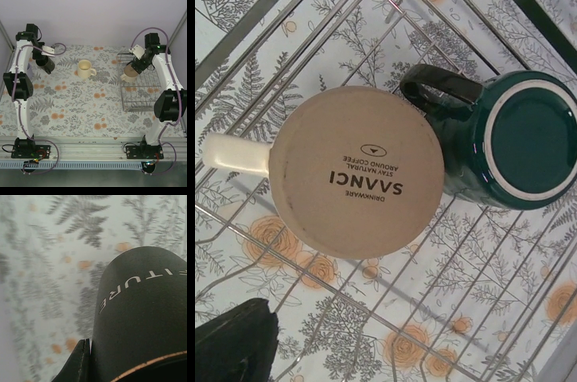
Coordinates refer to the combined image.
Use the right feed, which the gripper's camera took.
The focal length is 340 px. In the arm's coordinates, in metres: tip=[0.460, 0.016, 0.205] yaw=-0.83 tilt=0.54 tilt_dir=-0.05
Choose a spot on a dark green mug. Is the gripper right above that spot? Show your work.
Dark green mug: pixel (523, 134)
Spot straight below the gripper: (375, 249)
Gap right in the image ≈ 0.084 m
Gap up in the image ≈ 0.059 m
Image right, in the arm's axes = (cos(yaw), sin(yaw)) = (cos(-0.83), sin(-0.83)) = (0.675, -0.738)
Image up, in the arm's axes = (-sin(yaw), cos(yaw)) = (0.738, 0.675)
Move = gap right × image right + gap up × image up = 0.084 × (0.675, -0.738) + 0.059 × (0.738, 0.675) = (0.100, -0.022) m
Target = tip + move = (0.460, 0.016) + (0.100, -0.022) = (0.560, -0.006) m
Distance to move = √(0.100² + (-0.022)²) = 0.102 m
Lined up (within 0.02 m)? 0.102 ≥ 0.02, so no
